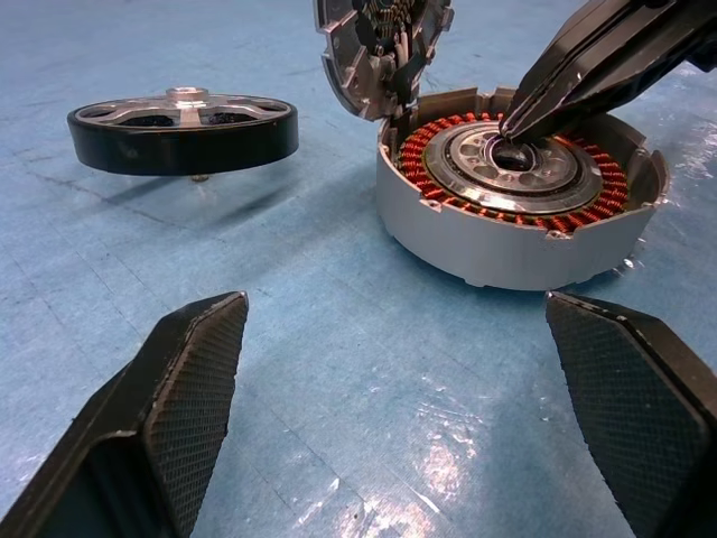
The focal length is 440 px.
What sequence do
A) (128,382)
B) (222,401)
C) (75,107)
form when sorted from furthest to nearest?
(75,107) > (222,401) > (128,382)

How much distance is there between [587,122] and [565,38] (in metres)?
0.038

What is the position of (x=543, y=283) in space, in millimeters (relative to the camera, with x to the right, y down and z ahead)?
(53, 3, 127)

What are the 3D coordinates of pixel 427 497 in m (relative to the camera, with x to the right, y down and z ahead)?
(0.015, 0.050, 0.097)

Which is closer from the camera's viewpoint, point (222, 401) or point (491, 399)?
point (222, 401)

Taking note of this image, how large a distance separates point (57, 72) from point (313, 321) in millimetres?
236

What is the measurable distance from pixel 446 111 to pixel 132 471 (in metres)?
0.164

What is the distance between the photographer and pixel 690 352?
0.068 metres

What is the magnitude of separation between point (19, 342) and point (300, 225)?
0.091m

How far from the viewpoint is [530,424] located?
0.109 meters

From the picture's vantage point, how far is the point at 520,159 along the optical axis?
14.6 centimetres

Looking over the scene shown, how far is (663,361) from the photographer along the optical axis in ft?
0.216

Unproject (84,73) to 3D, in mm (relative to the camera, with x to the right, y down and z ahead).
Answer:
(-159, -115, 247)

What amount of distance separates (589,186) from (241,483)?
131 mm

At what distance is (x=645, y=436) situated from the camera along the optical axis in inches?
2.69

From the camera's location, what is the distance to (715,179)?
0.196 meters

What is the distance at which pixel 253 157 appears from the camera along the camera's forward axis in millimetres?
146

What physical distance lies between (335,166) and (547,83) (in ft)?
0.290

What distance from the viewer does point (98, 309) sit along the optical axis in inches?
5.08

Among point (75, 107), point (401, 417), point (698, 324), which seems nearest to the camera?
point (401, 417)

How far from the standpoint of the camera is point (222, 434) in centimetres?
8.9

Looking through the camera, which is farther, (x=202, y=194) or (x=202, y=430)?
(x=202, y=194)

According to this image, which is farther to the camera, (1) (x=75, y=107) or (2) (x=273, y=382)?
(1) (x=75, y=107)
